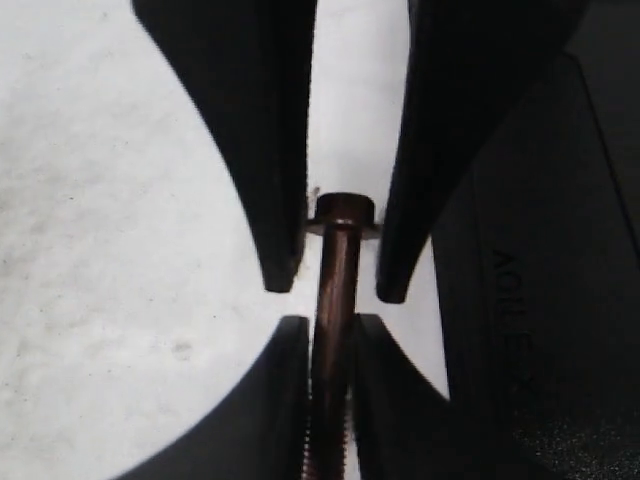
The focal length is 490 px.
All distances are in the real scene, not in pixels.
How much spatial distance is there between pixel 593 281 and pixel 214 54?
0.634 feet

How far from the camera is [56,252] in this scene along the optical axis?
0.281 m

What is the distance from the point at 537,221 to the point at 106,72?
0.318 m

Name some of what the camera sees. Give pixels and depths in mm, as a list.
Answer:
- copper-coloured bolt (337, 262): 116 mm

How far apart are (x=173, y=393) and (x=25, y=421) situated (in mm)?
71

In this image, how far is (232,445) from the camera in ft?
0.218

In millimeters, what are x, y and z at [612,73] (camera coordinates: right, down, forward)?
(159, -79, 273)

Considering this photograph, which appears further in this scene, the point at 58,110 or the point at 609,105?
the point at 58,110

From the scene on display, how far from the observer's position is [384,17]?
34.6 cm

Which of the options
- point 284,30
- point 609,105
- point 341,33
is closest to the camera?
point 284,30

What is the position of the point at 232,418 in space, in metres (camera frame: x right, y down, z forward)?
(-0.013, 0.030, 0.074)

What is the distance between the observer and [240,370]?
0.220 m

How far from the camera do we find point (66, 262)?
0.275 metres

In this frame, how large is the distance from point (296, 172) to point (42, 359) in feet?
0.702

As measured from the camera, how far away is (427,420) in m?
0.074

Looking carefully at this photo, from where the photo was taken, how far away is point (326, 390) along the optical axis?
0.354 feet

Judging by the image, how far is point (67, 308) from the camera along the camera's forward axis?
0.257 metres

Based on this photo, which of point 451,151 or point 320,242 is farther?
point 320,242
